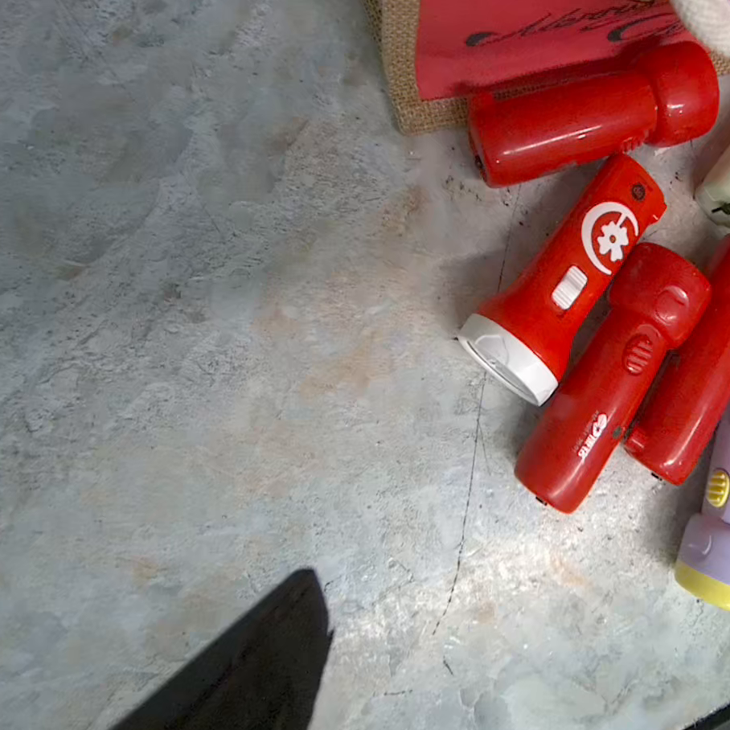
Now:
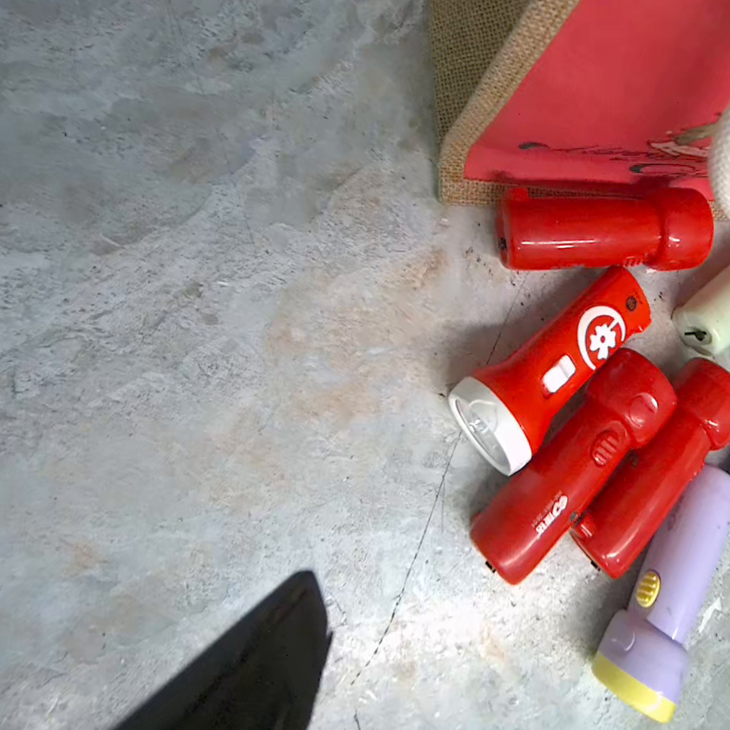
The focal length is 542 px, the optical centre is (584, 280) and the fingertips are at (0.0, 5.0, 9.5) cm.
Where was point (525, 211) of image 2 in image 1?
[494, 118]
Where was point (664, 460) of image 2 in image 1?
[709, 353]
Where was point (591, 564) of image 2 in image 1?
[652, 476]
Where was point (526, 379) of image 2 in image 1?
[534, 302]
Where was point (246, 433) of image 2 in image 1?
[265, 421]
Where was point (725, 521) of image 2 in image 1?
out of view
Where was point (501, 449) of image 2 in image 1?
[522, 382]
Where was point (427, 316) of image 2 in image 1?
[420, 261]
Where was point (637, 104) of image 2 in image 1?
out of view
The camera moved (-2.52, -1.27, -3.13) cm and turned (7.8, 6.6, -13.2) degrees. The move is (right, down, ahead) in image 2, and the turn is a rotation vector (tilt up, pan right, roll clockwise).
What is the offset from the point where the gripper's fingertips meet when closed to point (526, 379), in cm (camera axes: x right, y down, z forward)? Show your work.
In image 1: (534, 302)
Lens distortion: small
Corrected for the turn = (534, 302) rotated by (-7.8, -6.6, 13.2) degrees = (457, 357)
Parallax in x = 457 − 526 = -69 px
Pixels from centre = 457 − 584 = -127 px
Depth = (focal length × move right − pixels from centre × move ahead) ÷ parallax = (542 × (-2.52) − (-127) × (-3.13)) ÷ (-69) = (-1365.84 − 397.51) ÷ (-69) = -1763.35 ÷ (-69) = 25.6 cm
Right of the camera ≈ -2.8 cm
Down from the camera ≈ 4.4 cm
From the fingertips = (right, down, depth) − fingertips = (-2.8, 4.4, 25.6) − (0.0, 5.0, 9.5) = (-2.8, -0.6, 16.1) cm
Between the fingers? no
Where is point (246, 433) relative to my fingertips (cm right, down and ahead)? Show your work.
In image 1: (265, 421)
Lens distortion: small
Corrected for the turn = (265, 421) rotated by (-7.8, -6.6, 13.2) degrees = (123, 423)
Parallax in x = 123 − 246 = -123 px
Pixels from centre = 123 − 584 = -461 px
Depth = (focal length × move right − pixels from centre × move ahead) ÷ parallax = (542 × (-2.52) − (-461) × (-3.13)) ÷ (-123) = (-1365.84 − 1442.93) ÷ (-123) = -2808.77 ÷ (-123) = 22.8 cm
Right of the camera ≈ -14.2 cm
Down from the camera ≈ 6.0 cm
From the fingertips = (right, down, depth) − fingertips = (-14.2, 6.0, 22.8) − (0.0, 5.0, 9.5) = (-14.2, 1.0, 13.3) cm
Between the fingers? no
